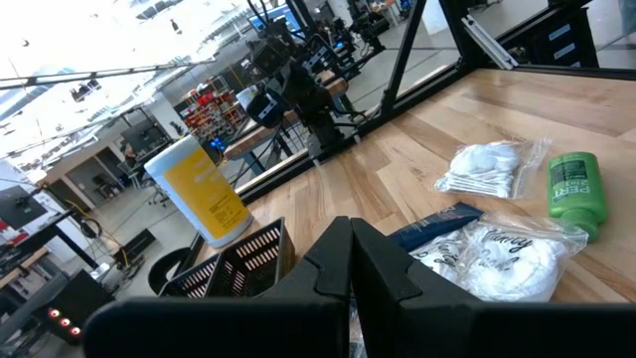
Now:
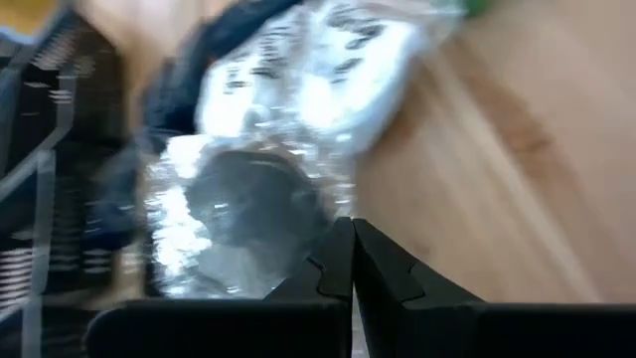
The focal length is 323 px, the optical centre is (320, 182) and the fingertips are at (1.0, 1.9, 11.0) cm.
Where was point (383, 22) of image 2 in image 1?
[531, 239]
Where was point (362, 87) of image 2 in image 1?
[524, 273]
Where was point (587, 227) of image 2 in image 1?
out of view
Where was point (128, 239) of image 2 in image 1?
out of view
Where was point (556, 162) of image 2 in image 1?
out of view
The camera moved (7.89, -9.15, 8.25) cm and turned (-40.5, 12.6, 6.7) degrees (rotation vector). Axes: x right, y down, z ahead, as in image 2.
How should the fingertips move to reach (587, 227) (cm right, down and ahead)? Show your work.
In image 1: out of view, so can't triangulate
Depth by eye ≈ 12.9 cm
Right of the camera = (x - centre x) * depth / focal length = (587 - 320) * 12.9 / 323 = 10.7 cm
Down from the camera = (y - centre y) * depth / focal length = (227 - 182) * 12.9 / 323 = 1.8 cm
Offset = (right, down, depth) - fingertips = (10.7, 1.8, 12.9) - (1.0, 1.9, 11.0) = (9.7, -0.1, 1.9) cm
Would closing now pinch that exact spot? no
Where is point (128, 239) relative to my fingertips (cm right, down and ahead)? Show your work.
In image 1: out of view, so can't triangulate
Depth by eye ≈ 24.9 cm
Right of the camera = (x - centre x) * depth / focal length = (128 - 320) * 24.9 / 323 = -14.8 cm
Down from the camera = (y - centre y) * depth / focal length = (239 - 182) * 24.9 / 323 = 4.4 cm
Offset = (right, down, depth) - fingertips = (-14.8, 4.4, 24.9) - (1.0, 1.9, 11.0) = (-15.8, 2.5, 13.9) cm
Would closing now pinch that exact spot? no
